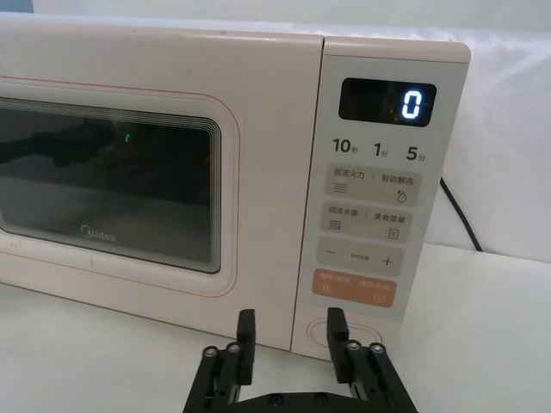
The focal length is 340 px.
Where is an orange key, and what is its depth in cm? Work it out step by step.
Pixel: (356, 290)
Edges: (313, 280), (394, 295)
Span in the image = √((394 - 313)² + (295 - 280)²) = 82 px
Physical span ≈ 5.8 cm
Distance from the camera = focal length · physical span / span in the image = 340 · 5.8 / 82 = 24.0 cm
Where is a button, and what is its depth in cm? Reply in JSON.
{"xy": [366, 335], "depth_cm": 25.5}
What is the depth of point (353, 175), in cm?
21.4
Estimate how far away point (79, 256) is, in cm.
30.1
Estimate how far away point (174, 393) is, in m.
0.255
